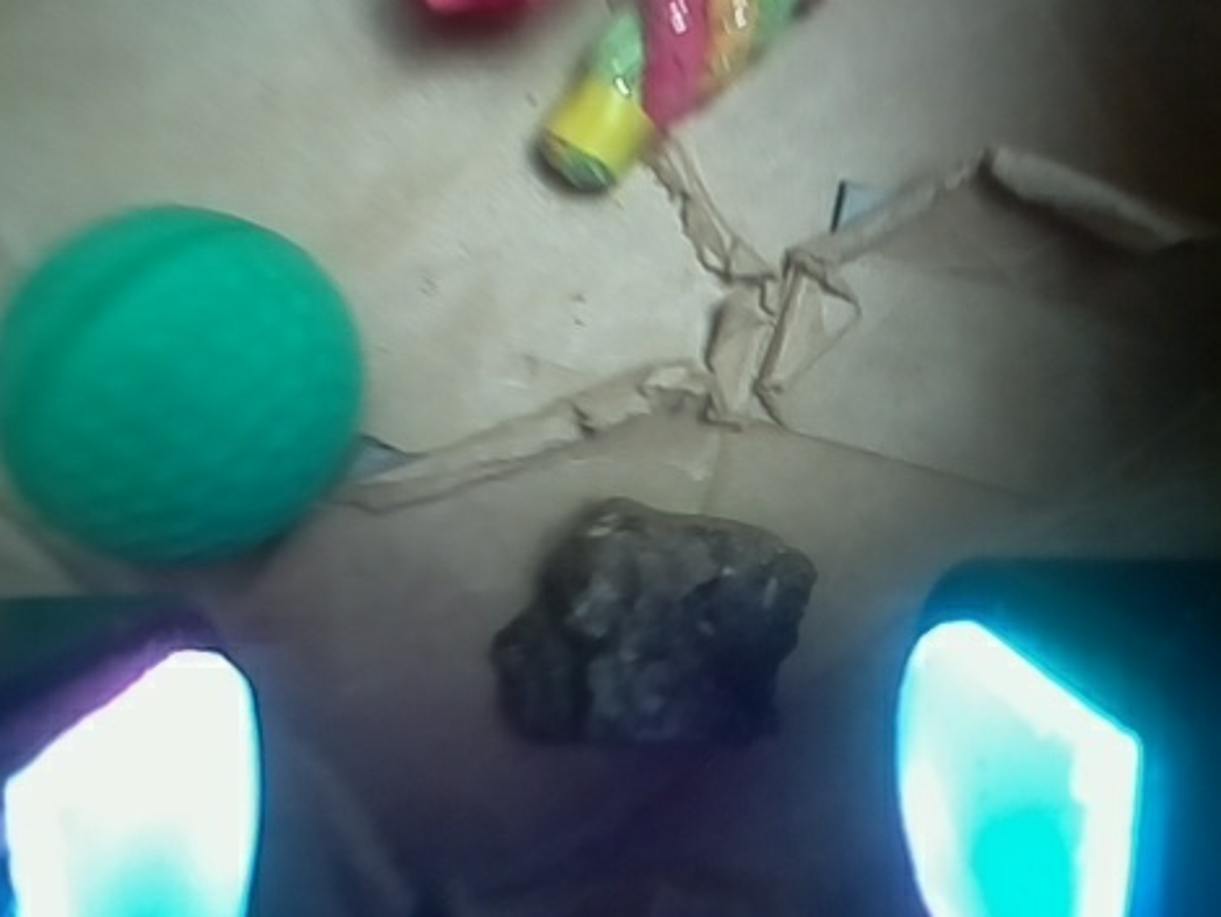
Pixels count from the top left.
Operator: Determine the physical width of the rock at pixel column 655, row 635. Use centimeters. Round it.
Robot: Around 4 centimeters across.
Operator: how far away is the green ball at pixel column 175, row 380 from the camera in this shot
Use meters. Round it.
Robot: 0.09 meters.
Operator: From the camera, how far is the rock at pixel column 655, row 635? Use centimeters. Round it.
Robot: Depth: 11 centimeters.
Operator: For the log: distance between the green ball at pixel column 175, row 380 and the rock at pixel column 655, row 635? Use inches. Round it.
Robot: They're about 3 inches apart.
